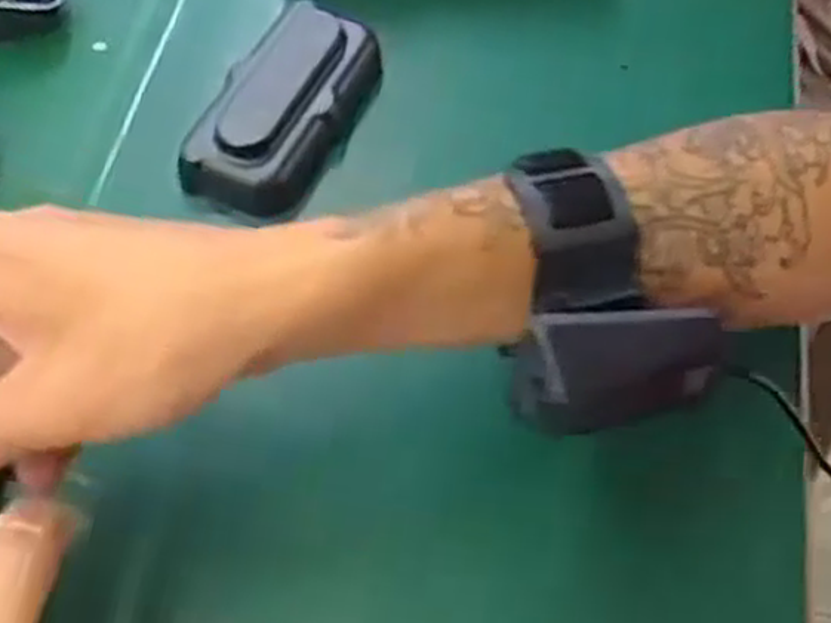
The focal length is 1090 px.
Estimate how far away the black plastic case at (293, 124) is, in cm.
47.6
